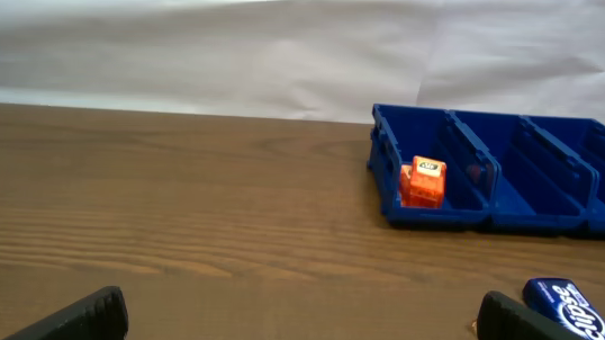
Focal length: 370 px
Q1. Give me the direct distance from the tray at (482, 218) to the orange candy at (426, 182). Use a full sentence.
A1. As the crow flies, the tray at (482, 218) to the orange candy at (426, 182) is 67 mm.

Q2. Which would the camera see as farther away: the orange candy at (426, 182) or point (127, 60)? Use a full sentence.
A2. Given the orange candy at (426, 182) and point (127, 60), the farther one from the lens is point (127, 60).

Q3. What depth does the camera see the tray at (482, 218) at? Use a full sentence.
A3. The camera is separated from the tray at (482, 218) by 380 mm.

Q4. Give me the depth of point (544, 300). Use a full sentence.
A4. From where the picture was taken, point (544, 300) is about 294 mm away.

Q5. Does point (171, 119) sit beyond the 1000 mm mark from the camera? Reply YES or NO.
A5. NO

